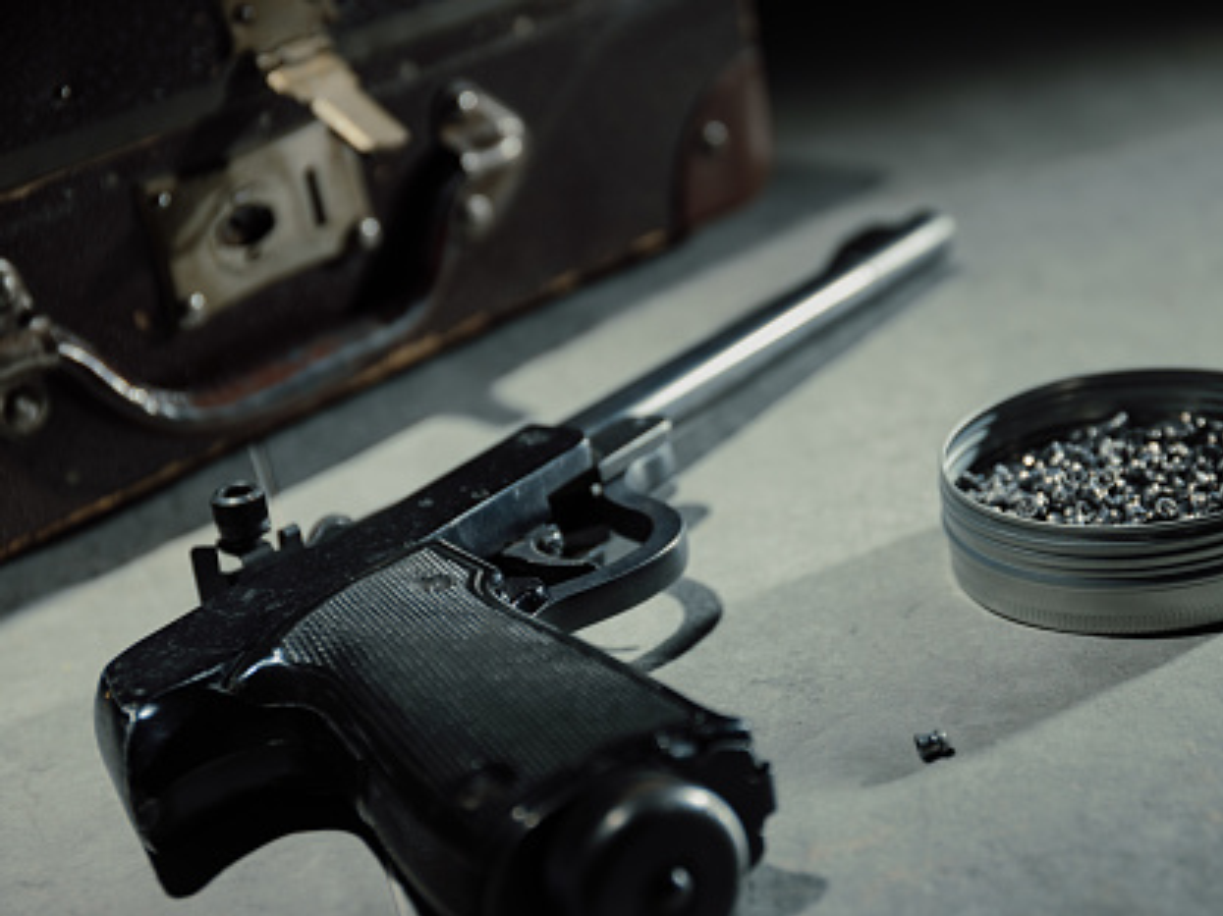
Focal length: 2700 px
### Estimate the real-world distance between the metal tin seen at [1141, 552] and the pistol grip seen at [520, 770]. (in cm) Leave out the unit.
11.7

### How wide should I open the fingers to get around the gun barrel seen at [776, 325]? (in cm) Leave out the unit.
1.1

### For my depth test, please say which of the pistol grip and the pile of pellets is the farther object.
pile of pellets

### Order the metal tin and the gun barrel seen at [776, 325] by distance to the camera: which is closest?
metal tin

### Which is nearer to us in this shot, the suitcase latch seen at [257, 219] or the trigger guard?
trigger guard

